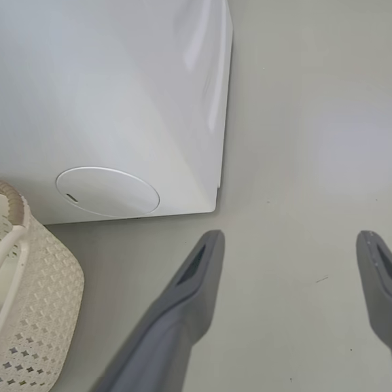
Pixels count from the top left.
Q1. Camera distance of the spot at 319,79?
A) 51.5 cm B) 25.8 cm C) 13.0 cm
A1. A

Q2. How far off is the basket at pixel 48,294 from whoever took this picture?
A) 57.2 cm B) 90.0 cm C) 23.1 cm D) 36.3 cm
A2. D

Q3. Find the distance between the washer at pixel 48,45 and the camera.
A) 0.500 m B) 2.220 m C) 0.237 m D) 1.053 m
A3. C

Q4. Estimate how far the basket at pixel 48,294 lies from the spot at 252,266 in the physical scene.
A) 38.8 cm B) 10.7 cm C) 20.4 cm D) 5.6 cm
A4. C

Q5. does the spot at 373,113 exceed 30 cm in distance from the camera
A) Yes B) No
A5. A

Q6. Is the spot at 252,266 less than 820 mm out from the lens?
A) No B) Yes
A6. B

